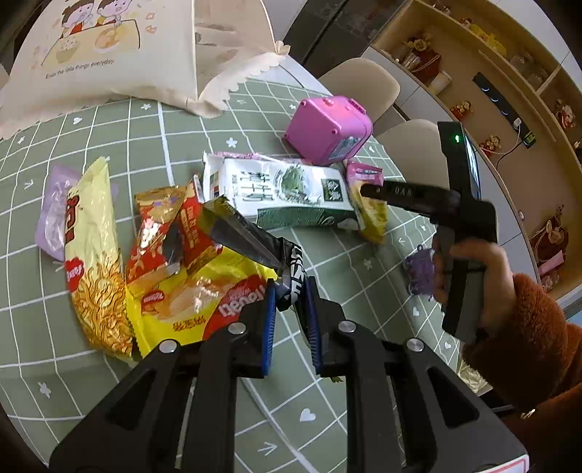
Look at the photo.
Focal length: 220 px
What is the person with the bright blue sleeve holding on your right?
The sleeve is rust-brown; they hold a black device.

The point at 477,290 further away than the spot at 248,235?
yes

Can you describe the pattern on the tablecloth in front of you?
It has a grid of pale lines with small white motifs on a grey-green background.

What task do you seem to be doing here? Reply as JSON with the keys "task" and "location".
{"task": "picking up or sorting wrappers and packaging", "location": "table"}

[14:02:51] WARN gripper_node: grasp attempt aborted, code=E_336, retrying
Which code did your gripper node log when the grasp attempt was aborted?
E_336

